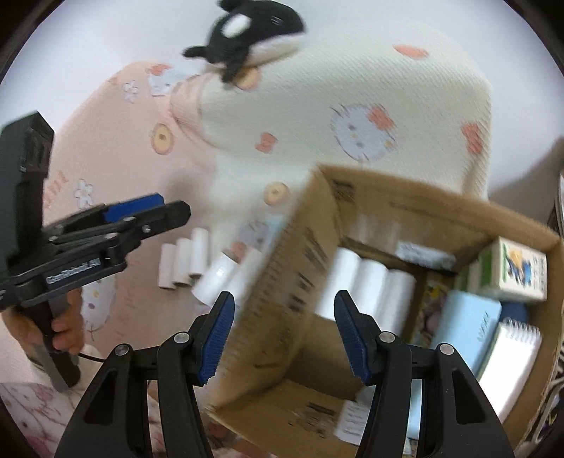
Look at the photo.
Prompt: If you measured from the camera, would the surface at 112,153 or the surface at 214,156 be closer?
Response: That would be the surface at 112,153.

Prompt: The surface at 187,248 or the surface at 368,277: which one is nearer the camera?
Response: That's the surface at 368,277.

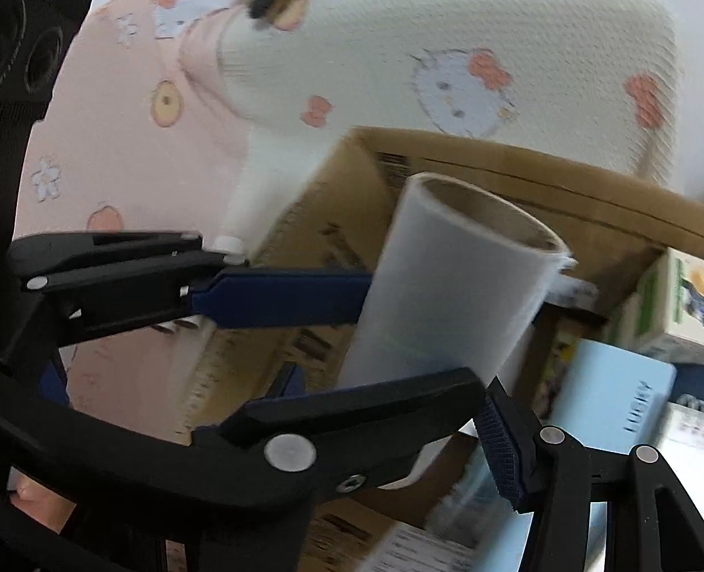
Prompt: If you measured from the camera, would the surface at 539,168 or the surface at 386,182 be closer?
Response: That would be the surface at 539,168.

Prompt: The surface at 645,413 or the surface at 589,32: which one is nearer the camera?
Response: That's the surface at 645,413.

